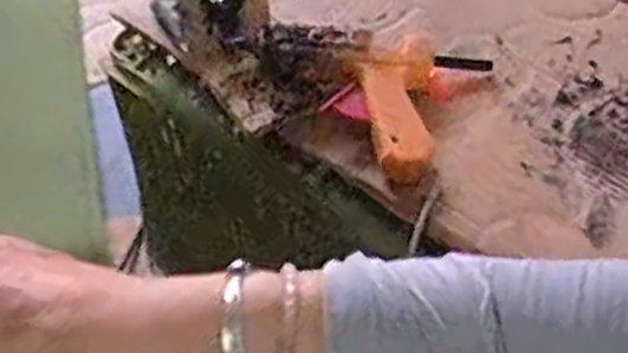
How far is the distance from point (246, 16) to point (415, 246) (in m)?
0.260

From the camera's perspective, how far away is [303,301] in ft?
1.122

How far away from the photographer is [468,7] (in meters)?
0.840

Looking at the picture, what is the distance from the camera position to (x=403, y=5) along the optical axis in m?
0.852

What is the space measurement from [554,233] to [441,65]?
207mm

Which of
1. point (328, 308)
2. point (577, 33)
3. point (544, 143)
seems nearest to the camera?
point (328, 308)

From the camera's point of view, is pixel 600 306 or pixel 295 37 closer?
pixel 600 306

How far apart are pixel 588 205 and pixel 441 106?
161 millimetres

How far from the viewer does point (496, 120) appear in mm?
747

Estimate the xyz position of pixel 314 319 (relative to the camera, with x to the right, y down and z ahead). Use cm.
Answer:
(0.1, 5.7, 34.2)

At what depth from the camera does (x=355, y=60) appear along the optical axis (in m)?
0.751

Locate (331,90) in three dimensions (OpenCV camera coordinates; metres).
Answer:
(0.016, -0.075, 0.753)

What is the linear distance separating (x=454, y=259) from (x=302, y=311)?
0.072 metres

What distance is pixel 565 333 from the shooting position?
0.340 metres

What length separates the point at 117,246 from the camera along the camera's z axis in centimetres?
109.4

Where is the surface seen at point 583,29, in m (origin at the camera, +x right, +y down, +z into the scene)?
(0.267, -0.147, 0.817)

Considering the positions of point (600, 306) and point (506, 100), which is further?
point (506, 100)

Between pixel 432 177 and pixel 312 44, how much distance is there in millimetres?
171

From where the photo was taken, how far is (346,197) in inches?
28.96

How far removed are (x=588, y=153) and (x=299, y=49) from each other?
0.889 feet

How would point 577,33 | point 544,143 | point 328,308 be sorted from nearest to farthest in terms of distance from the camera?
point 328,308, point 544,143, point 577,33

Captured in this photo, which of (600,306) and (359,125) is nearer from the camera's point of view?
(600,306)

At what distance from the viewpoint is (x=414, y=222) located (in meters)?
0.690
